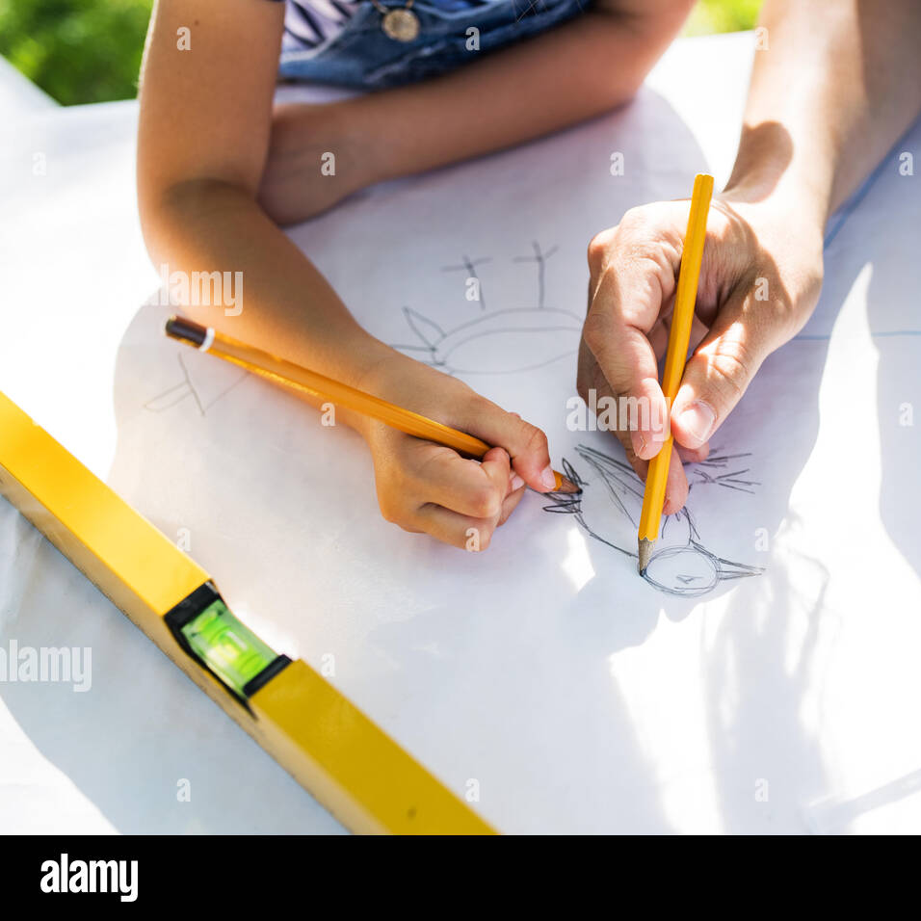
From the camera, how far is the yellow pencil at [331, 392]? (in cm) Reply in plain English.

Estimated at 53.5 cm.

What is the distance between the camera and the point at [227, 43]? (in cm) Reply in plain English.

Estimated at 63.5 cm.

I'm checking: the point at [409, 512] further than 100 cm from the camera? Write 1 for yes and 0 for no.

0

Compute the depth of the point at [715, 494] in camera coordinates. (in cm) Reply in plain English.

59.5 cm.

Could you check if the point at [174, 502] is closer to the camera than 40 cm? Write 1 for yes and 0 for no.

0

